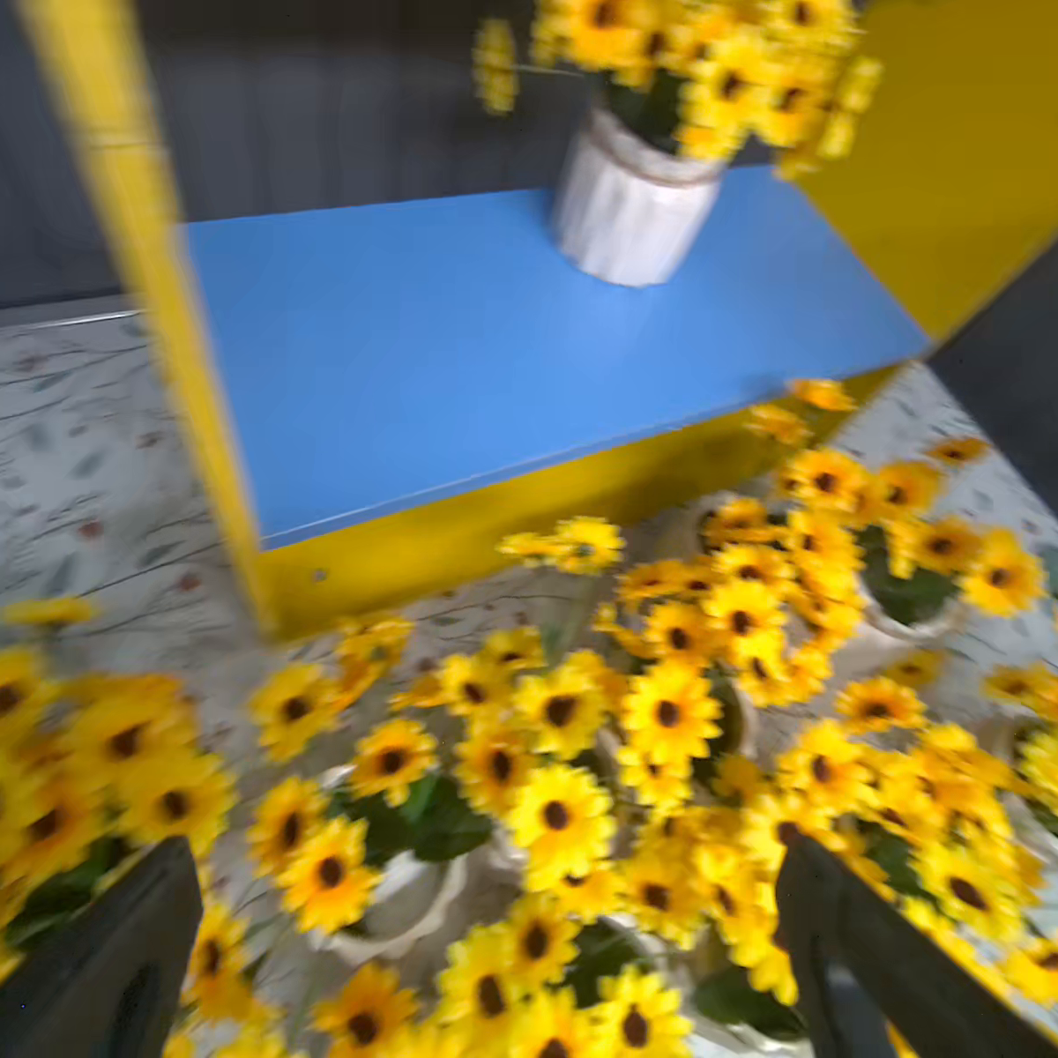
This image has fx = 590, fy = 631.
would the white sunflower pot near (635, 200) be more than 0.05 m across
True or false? True.
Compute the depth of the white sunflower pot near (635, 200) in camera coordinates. 0.345 m.
